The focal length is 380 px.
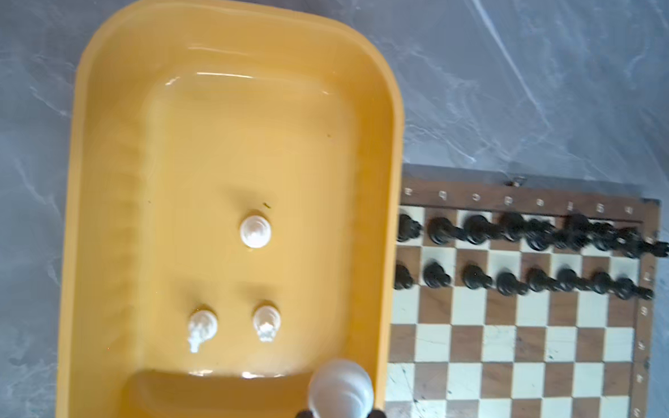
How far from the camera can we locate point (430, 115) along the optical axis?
0.924ft

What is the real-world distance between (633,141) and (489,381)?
0.22m

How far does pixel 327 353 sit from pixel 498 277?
0.13 m

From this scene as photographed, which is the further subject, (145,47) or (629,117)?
(629,117)

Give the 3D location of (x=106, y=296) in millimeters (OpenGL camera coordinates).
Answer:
(-129, -47, -218)

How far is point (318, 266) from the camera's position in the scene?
0.27m

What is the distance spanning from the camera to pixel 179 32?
21.6 cm

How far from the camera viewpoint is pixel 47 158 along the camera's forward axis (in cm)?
24.5

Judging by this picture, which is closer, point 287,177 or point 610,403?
point 287,177

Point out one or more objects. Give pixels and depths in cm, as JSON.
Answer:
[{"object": "yellow tub", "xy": [82, 235], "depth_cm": 19.1}]

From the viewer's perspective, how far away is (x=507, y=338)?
0.28 metres

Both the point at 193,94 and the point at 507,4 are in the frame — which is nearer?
the point at 193,94

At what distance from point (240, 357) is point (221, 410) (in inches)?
1.37

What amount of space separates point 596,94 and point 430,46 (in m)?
0.14

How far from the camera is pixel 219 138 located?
0.26m

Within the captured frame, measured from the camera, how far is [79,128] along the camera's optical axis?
0.610ft

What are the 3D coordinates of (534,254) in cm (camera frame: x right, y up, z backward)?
(14.9, -3.2, -28.1)

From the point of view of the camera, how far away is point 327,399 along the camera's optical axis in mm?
108
